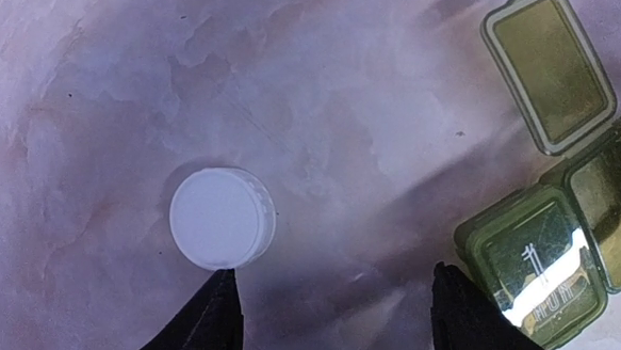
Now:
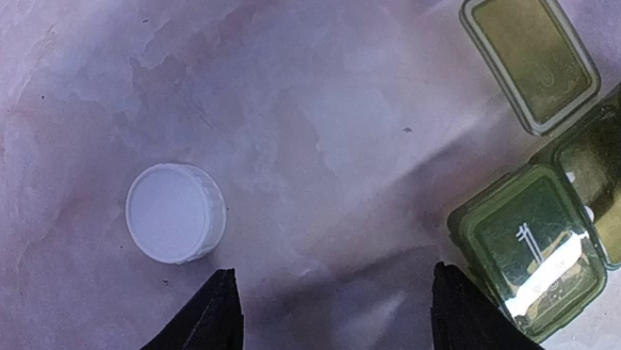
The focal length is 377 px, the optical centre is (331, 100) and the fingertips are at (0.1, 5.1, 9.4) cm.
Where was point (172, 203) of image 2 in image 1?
[221, 209]
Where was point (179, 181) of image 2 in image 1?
[229, 186]
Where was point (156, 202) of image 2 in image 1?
[204, 208]
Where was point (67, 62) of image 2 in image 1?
[97, 59]
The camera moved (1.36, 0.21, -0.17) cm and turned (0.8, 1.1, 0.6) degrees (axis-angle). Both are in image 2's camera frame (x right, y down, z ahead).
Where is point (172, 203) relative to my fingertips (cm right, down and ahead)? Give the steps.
Same point in image 1: (221, 209)
Lens distortion: too large to triangulate
Depth by eye ≈ 9.8 cm
Right of the camera ≈ -4.5 cm
Down from the camera ≈ 2.9 cm
From the fingertips = (right, down, depth) - fingertips = (-4.5, 2.9, 9.8) - (0.1, 5.1, 9.4) = (-4.6, -2.2, 0.4) cm
Would the fingertips close on that exact spot? no
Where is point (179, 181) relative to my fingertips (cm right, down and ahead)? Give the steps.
Same point in image 1: (229, 186)
Lens distortion: too large to triangulate
Depth by eye ≈ 10.0 cm
Right of the camera ≈ -4.3 cm
Down from the camera ≈ 2.3 cm
From the fingertips = (right, down, depth) - fingertips = (-4.3, 2.3, 10.0) - (0.1, 5.1, 9.4) = (-4.4, -2.8, 0.6) cm
Would the fingertips close on that exact spot? no
